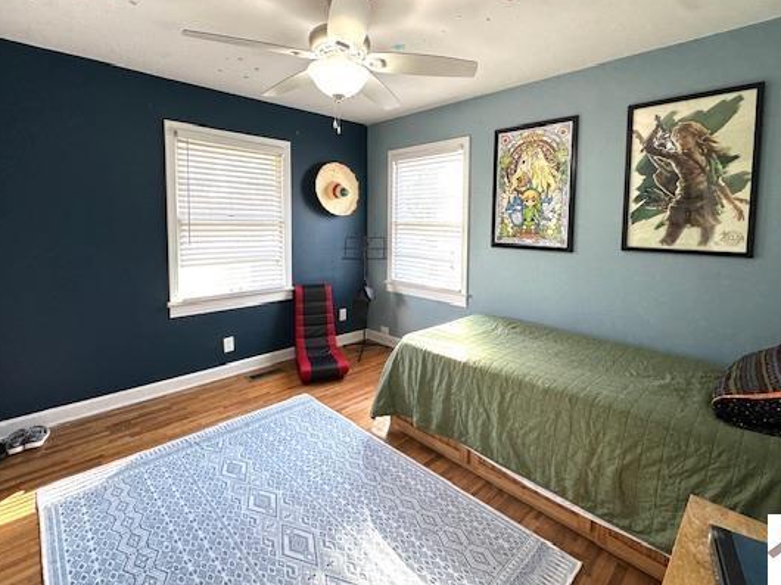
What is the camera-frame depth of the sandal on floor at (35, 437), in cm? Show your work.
Edge pixels: (24, 438), (49, 437)
Physical span parallel to the image plane ≈ 15.7 cm
Span in the image = sqrt((49 - 24)^2 + (438 - 437)^2) = 25 px
Focal length ≈ 380 px
Distance = focal length * physical span / span in the image = 380 * 15.7 / 25 = 238.6 cm
